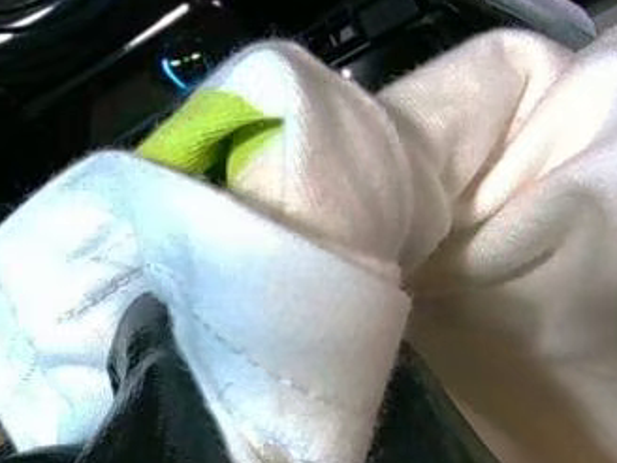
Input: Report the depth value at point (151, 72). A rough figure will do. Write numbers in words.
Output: seven hundred thirty-one millimetres
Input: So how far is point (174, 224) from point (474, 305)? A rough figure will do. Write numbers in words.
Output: forty-nine millimetres
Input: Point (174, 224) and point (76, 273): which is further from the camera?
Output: point (76, 273)
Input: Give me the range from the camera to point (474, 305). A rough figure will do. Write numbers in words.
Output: one hundred four millimetres
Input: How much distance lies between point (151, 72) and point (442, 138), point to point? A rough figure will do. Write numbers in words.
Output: six hundred seventy-two millimetres
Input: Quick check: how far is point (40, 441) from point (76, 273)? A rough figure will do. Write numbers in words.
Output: thirty-four millimetres
